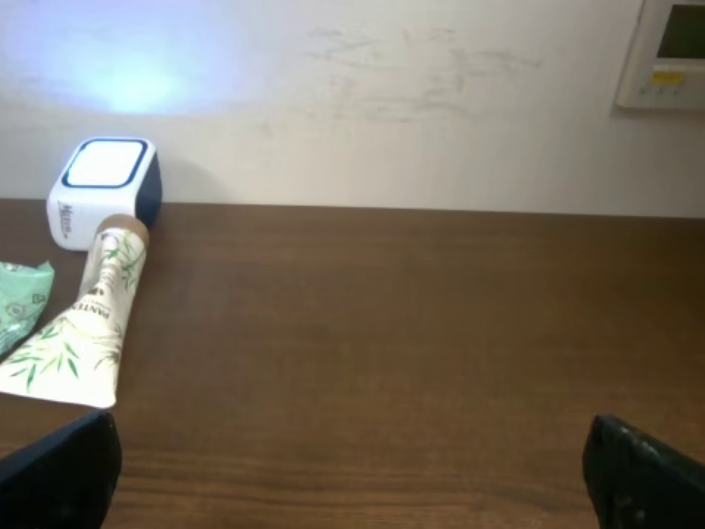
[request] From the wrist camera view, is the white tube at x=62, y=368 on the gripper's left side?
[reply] Yes.
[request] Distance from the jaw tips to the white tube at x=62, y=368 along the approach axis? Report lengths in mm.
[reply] Approximately 180 mm.
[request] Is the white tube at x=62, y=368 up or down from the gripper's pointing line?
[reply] Down.
